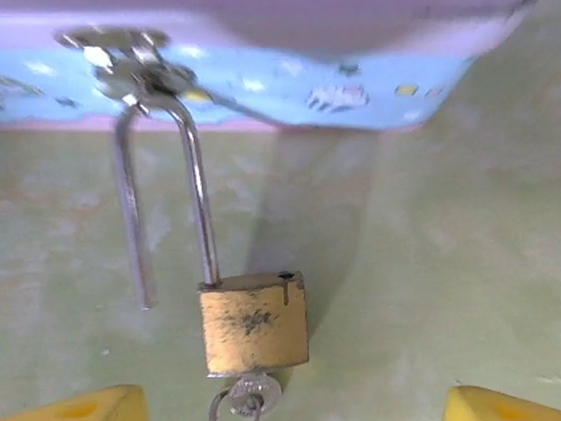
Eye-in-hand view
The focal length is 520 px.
**Kindly provide the distance between the padlock at [252, 324] and the spot at [300, 84].
(a) 5.3 in
(b) 2.6 in**
b

**Give an estimate of the distance between the bench at [527, 231] and the key at [242, 405].
(a) 2.0 in
(b) 4.1 in**
b

**Estimate the distance from the camera to the bench at [527, 231].
(a) 6.5 in
(b) 3.9 in**
a

**what depth is the key at [242, 405] at
(a) 12.8 in
(b) 26.7 in
(c) 6.2 in**
c

**I'm checking: the padlock at [252, 324] further than 11 in from the camera?
(a) Yes
(b) No**
b

**Farther one, the spot at [411, 140] or the spot at [263, 290]?
(a) the spot at [263, 290]
(b) the spot at [411, 140]**
b

**Which one is less deep in the scene, the spot at [85, 310] or the spot at [300, 84]?
(a) the spot at [300, 84]
(b) the spot at [85, 310]**
a

